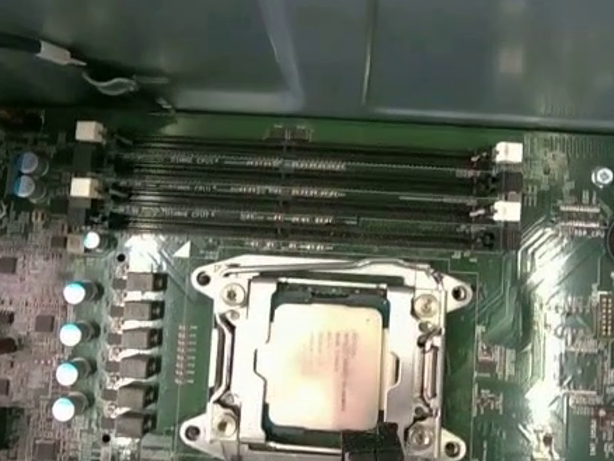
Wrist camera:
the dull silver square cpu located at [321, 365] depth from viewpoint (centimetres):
19.4
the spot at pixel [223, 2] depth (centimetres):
13.6
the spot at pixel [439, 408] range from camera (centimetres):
19.3
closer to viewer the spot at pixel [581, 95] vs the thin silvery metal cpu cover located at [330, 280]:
spot at pixel [581, 95]
